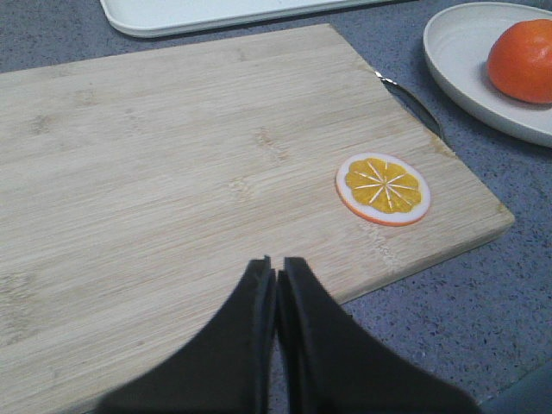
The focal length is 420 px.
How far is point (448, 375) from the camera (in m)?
0.212
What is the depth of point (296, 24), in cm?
41.9
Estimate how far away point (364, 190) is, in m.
0.259
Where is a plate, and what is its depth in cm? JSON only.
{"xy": [461, 34], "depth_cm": 42.0}
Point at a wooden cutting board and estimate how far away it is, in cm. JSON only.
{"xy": [159, 168], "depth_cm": 26.1}
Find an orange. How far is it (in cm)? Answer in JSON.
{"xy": [520, 56], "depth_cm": 34.0}
